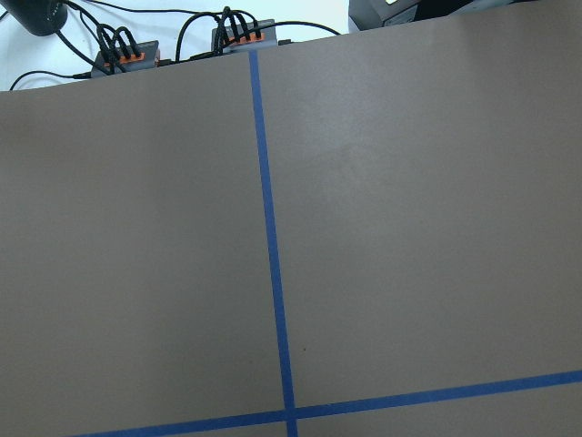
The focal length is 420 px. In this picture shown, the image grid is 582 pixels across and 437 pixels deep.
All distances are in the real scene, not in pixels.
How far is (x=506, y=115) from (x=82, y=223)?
0.480m

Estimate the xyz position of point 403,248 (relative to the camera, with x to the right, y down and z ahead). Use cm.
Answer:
(11.4, 3.3, 42.8)

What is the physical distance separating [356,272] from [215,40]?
0.350 metres

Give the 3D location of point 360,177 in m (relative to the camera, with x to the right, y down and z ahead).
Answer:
(0.074, -0.042, 0.450)

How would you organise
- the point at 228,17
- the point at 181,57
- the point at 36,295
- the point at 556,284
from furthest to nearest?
the point at 181,57, the point at 228,17, the point at 36,295, the point at 556,284

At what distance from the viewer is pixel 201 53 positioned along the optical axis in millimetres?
613

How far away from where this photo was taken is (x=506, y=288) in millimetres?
411

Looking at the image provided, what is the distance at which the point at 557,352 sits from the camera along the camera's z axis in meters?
0.393

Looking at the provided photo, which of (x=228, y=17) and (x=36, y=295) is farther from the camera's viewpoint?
(x=228, y=17)

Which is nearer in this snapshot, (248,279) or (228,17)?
(248,279)

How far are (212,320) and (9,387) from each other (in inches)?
8.68

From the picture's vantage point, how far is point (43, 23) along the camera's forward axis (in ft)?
2.086

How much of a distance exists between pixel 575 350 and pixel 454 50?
0.335 meters

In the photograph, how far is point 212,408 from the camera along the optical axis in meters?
0.407

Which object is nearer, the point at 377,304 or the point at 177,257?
the point at 377,304

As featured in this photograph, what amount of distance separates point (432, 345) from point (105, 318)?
0.332 meters

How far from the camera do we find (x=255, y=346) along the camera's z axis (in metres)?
0.418

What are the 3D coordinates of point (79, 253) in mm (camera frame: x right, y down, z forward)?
(-231, 40, 457)

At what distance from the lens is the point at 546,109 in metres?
0.450

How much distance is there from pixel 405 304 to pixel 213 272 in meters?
0.198

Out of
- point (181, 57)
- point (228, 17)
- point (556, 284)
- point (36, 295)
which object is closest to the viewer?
point (556, 284)

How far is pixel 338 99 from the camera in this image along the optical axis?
475 millimetres

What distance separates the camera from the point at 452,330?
0.406 meters
